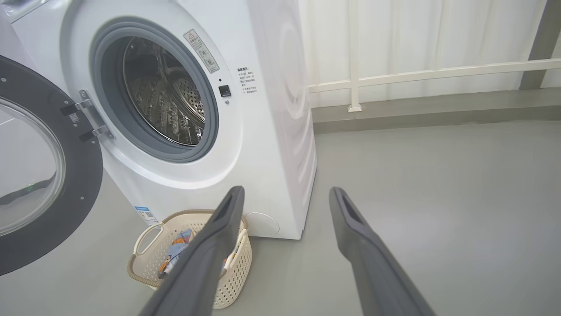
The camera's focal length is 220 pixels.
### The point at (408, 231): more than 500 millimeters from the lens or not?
yes

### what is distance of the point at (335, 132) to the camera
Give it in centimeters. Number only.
126.9

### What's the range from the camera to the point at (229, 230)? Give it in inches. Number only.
3.3

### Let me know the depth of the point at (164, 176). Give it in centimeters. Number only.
65.4

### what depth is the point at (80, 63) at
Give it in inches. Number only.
19.6

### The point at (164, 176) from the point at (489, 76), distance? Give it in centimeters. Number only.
165.5

